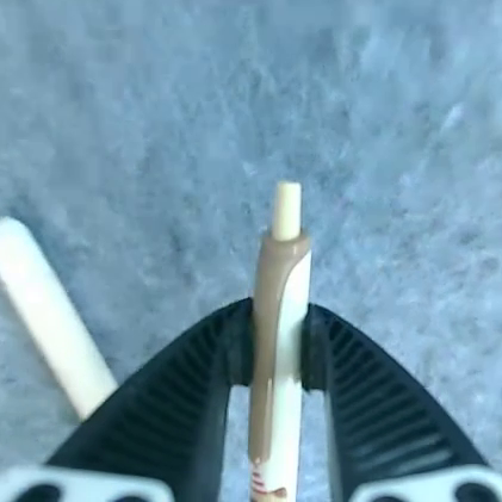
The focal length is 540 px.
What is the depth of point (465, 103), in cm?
14.4
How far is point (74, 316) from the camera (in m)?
0.15
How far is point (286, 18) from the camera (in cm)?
13.7
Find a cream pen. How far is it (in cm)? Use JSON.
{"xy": [280, 293], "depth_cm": 11.7}
